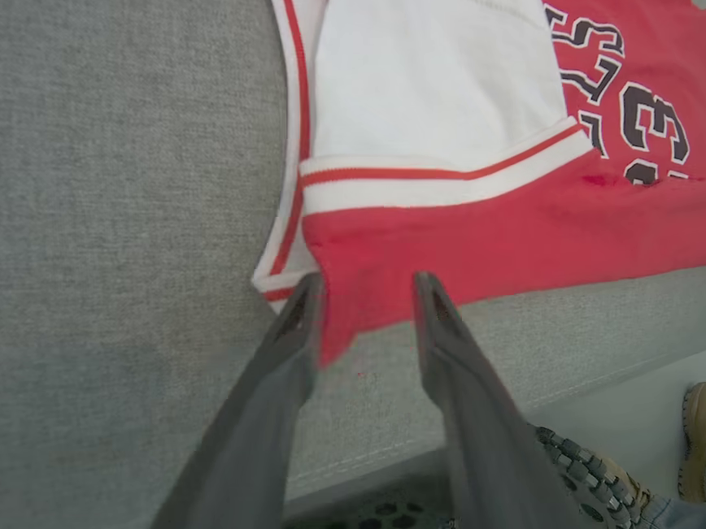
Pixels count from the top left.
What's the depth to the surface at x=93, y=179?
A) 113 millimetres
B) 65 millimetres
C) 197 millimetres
A)
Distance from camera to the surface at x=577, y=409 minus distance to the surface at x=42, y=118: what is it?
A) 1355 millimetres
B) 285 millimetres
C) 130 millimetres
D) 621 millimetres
D)
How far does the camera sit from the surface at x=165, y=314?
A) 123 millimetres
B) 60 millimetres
A)
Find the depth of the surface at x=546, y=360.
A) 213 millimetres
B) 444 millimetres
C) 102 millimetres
A)
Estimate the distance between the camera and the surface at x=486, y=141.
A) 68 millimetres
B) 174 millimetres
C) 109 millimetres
B)
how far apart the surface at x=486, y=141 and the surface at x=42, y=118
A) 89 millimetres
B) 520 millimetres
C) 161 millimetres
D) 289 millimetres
C)
